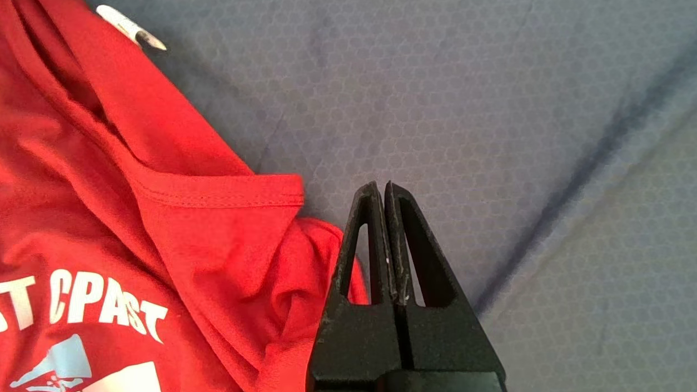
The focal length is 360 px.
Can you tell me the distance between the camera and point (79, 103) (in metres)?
0.190

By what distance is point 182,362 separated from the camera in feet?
0.572

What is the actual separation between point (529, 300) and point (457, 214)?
0.057 metres

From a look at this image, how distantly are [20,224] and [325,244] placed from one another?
157mm

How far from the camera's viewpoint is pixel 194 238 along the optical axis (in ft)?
0.575

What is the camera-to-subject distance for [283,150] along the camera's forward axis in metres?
0.192

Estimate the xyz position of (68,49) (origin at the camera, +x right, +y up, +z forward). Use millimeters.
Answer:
(-150, 78, 191)

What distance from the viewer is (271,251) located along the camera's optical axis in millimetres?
179

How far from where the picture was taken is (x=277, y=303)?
18.0cm

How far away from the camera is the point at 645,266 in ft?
0.592

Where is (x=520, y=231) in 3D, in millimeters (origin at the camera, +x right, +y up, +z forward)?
(90, -18, 186)

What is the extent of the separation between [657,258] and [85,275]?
0.959ft

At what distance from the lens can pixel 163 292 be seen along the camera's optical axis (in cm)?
17.8

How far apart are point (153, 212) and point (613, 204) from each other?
0.232 metres

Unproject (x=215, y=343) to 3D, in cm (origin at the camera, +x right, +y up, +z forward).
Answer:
(-6.4, -7.1, 17.2)

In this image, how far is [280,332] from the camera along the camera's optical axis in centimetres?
17.9

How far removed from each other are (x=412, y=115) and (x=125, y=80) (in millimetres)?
152

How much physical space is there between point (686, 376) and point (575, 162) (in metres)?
0.121
